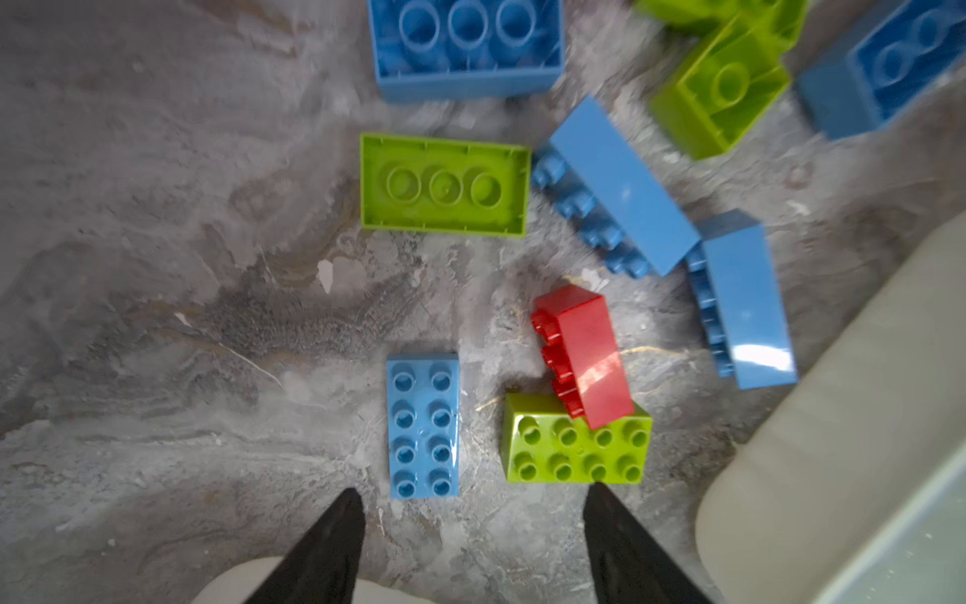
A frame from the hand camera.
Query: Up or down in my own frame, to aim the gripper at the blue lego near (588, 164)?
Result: up
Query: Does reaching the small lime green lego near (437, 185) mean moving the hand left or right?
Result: left
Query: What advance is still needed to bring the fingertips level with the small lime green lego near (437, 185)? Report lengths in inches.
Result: 3.1 in
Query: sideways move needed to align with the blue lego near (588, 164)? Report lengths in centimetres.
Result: 4.2 cm to the right
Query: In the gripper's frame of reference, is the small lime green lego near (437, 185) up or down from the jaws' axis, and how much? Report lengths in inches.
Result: 2.7 in up
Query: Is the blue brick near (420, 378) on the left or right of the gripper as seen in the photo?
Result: left
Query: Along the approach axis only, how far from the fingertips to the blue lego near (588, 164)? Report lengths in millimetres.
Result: 63 mm
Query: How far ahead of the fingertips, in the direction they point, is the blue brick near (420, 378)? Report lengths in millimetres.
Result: 59 mm
